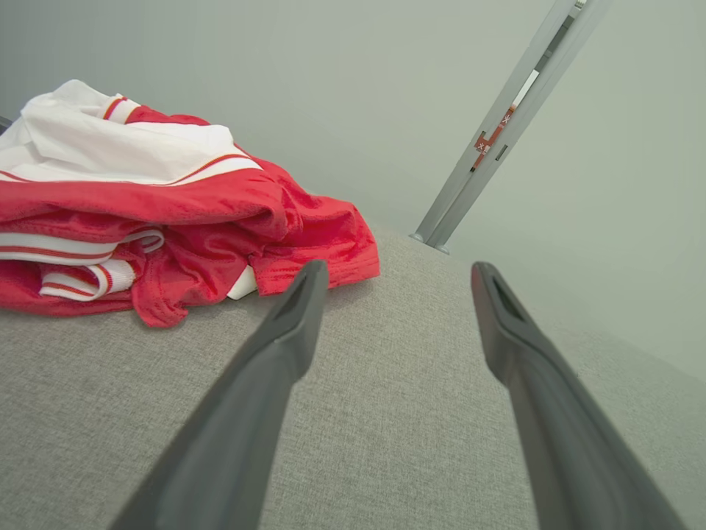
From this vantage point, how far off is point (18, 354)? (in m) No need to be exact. About 0.20 m.
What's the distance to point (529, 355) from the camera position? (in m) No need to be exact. About 0.07 m.
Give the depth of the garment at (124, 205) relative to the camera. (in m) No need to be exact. About 0.21 m.
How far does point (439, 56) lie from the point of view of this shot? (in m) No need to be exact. About 0.62 m.
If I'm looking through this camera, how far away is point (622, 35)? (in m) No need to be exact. About 0.56 m.
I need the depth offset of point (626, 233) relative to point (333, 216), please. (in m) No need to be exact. About 0.42 m.
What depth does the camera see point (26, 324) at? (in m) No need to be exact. About 0.22 m.
